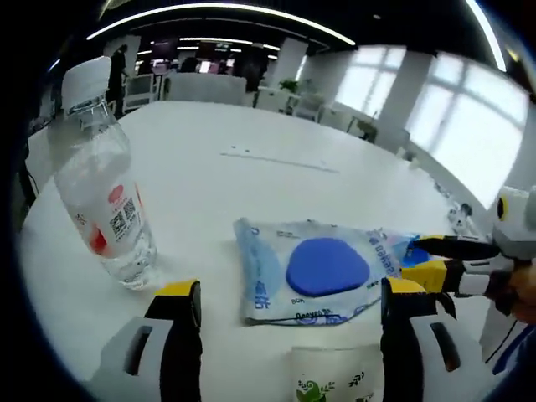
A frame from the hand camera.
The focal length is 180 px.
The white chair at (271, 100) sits 260.3 centimetres from the camera.
